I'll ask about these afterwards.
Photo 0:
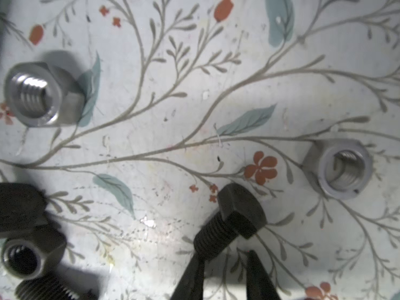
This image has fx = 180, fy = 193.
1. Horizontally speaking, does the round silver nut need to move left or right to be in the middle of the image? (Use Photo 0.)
Right.
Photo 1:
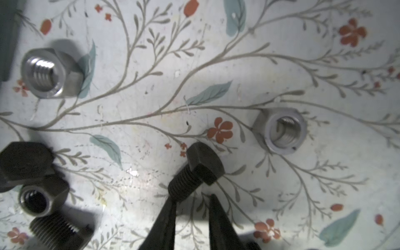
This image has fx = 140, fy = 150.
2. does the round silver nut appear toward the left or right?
Left.
